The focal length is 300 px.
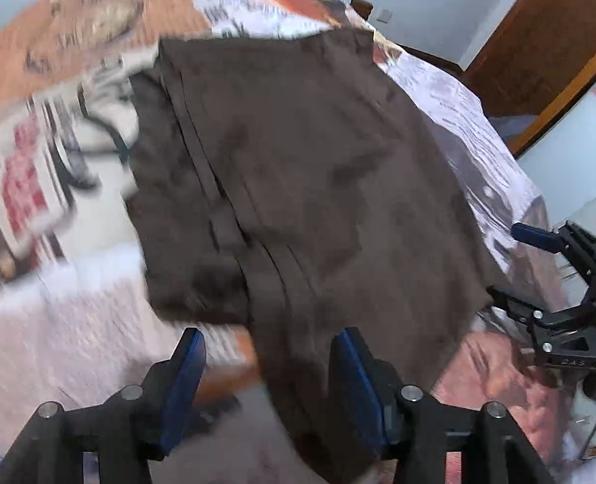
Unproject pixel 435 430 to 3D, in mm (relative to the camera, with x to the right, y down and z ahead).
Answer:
(35, 45, 58)

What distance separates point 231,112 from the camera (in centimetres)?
20.0

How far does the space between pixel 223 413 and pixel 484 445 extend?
0.096 meters

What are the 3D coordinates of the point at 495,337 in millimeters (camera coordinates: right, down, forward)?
(139, 63, 169)

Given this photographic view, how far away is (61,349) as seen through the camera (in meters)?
0.113

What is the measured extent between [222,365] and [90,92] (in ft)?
1.066

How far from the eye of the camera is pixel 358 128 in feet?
0.746

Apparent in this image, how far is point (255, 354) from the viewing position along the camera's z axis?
12.3 cm

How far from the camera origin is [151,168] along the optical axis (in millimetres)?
165

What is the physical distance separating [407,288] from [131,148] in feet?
0.678

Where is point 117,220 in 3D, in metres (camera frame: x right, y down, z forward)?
(-0.110, -0.015, 0.161)

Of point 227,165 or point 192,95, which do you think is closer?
point 227,165

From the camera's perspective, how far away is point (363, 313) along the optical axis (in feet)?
0.477

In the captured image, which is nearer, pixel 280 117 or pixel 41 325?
pixel 41 325

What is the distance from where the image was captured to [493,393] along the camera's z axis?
14.0 centimetres

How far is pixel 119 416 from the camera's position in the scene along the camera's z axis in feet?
0.187

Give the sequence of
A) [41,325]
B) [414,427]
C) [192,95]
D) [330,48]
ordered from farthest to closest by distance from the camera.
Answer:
[330,48] → [192,95] → [41,325] → [414,427]

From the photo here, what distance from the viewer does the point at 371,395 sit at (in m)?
0.074

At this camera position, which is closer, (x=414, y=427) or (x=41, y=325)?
(x=414, y=427)

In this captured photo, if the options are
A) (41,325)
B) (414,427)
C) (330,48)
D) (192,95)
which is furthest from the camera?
(330,48)

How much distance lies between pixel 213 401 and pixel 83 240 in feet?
0.409

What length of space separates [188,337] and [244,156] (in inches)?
4.88

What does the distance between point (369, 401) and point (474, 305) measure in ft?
0.466
